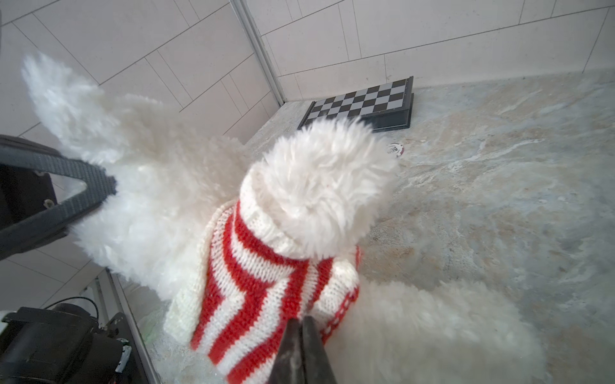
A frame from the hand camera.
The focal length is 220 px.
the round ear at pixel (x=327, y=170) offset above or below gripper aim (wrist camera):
Up: 6 cm
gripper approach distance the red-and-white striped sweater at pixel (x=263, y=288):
1 cm
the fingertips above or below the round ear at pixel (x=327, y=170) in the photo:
Below
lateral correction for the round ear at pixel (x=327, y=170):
Right
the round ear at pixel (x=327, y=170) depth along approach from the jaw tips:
2 cm
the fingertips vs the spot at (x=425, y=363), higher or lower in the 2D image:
Higher
